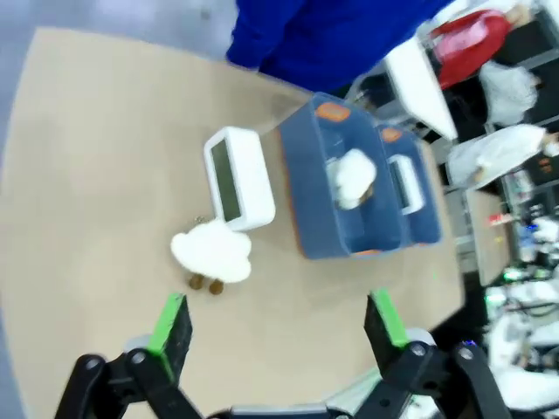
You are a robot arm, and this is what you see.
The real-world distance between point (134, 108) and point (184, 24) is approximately 56 inches.
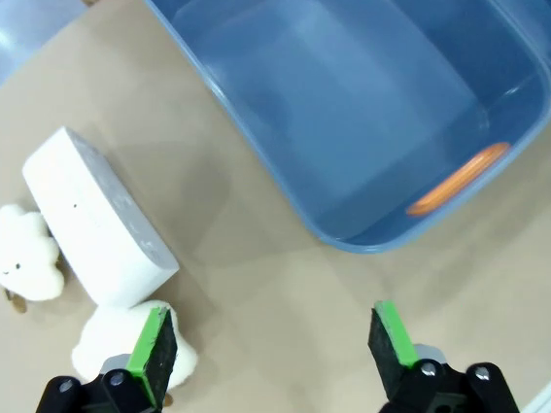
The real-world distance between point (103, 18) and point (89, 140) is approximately 6 inches.
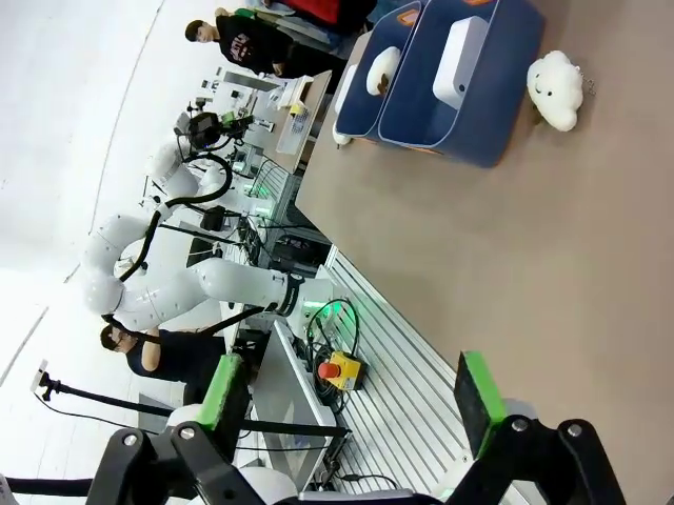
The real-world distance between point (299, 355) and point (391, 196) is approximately 25 inches.
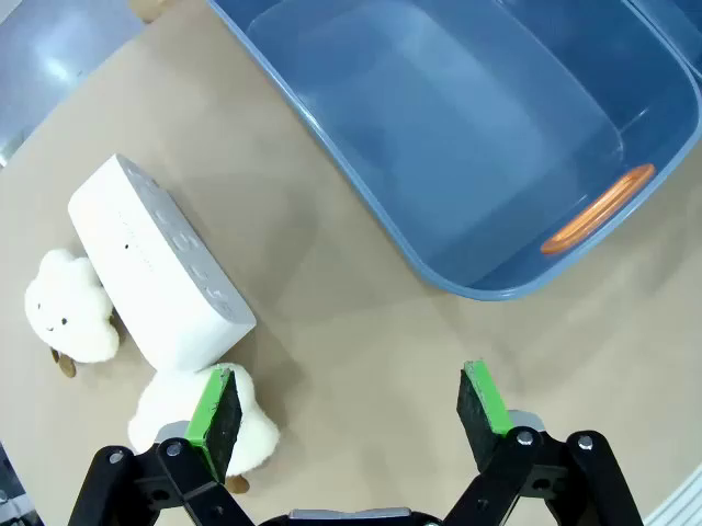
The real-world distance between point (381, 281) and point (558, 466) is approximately 7 inches.
